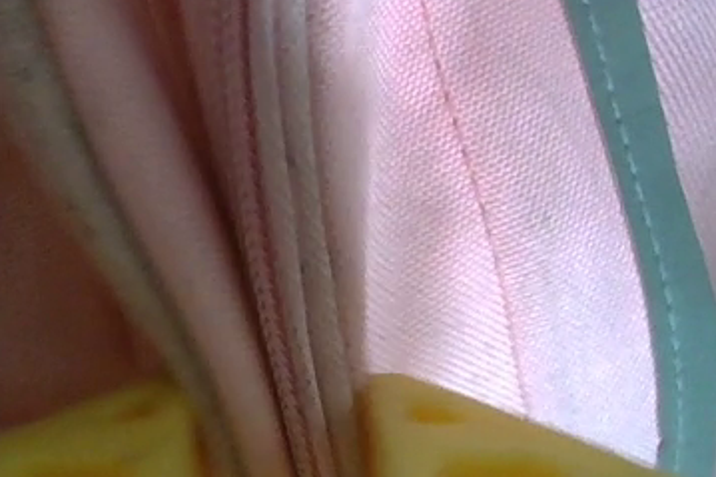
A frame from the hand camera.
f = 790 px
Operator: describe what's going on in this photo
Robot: it's a close-up of pale pink cloth, with several folds gathered together between two yellow gripper fingers. to the right the cloth lies flatter, with a thin seam and a teal stitched strip running down it. the left side is darker and blurrier.
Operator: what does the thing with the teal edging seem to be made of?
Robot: woven fabric
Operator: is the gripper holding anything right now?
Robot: yes, it looks like it's pinching some bunched-up folds of pink cloth.
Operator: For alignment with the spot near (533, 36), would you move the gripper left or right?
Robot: Right.
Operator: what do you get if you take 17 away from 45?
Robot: 45 minus 17 is 28.
